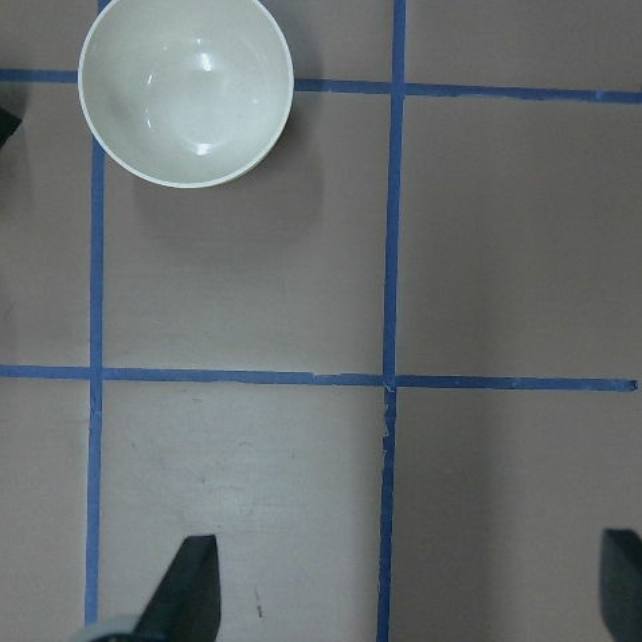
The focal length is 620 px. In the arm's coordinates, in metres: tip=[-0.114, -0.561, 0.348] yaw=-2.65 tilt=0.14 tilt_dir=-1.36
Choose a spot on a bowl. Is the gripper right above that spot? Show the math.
Bowl: at (187, 77)
Spot straight below the gripper: (359, 400)
Gap right in the picture ≈ -0.133 m
Gap up in the picture ≈ 0.263 m
Picture right, in the arm's axes = (cos(yaw), sin(yaw)) = (cos(-2.65), sin(-2.65)) = (-0.882, -0.472)
Picture up, in the arm's axes = (-sin(yaw), cos(yaw)) = (0.472, -0.882)
Move = gap right × picture right + gap up × picture up = -0.133 × (-0.882, -0.472) + 0.263 × (0.472, -0.882) = (0.241, -0.169) m
Goal = tip + move = (-0.114, -0.561) + (0.241, -0.169) = (0.127, -0.730) m
Distance to move = √(0.241² + (-0.169)²) = 0.294 m
Lined up (within 0.02 m)? 0.294 ≥ 0.02, so no
